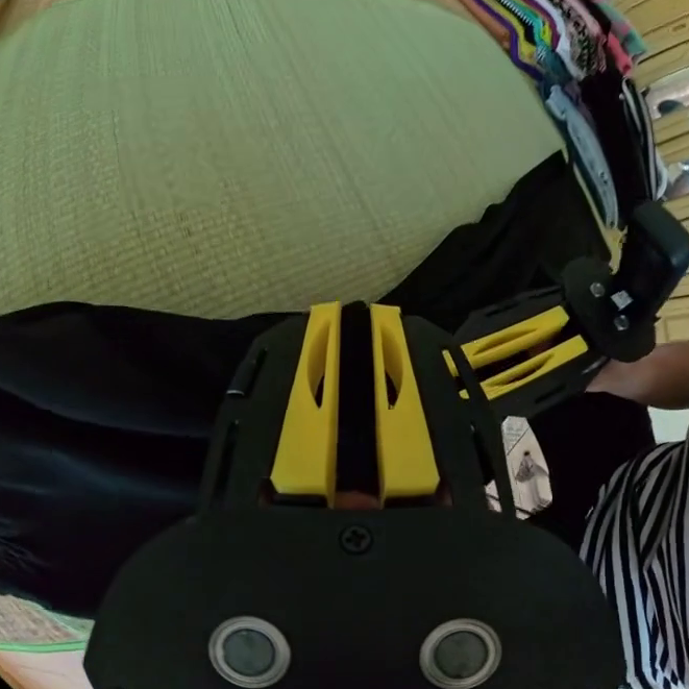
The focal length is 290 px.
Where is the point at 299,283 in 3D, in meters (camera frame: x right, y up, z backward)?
(-0.040, 0.054, -0.253)

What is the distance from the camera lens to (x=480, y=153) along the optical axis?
375 millimetres

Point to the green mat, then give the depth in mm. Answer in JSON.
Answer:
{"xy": [216, 123], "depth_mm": 219}

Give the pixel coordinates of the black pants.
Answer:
(60, 425)

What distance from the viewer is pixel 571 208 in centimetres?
49.9

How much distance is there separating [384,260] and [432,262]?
0.058 m

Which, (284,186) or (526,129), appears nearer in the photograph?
(284,186)

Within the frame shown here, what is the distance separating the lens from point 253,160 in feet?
0.773

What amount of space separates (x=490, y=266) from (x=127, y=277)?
1.282 ft

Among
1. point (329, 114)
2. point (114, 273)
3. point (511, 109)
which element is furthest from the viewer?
point (511, 109)

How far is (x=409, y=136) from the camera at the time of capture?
1.031 feet

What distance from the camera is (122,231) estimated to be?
7.47 inches

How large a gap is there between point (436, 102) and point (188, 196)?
0.394 meters

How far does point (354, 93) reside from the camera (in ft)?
0.931

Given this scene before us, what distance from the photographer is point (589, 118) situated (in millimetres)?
466

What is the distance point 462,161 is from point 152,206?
0.401 meters

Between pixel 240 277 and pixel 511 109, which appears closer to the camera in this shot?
pixel 240 277

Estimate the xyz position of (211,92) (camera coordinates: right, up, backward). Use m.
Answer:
(-0.143, 0.256, -0.214)

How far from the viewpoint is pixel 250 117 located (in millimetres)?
233
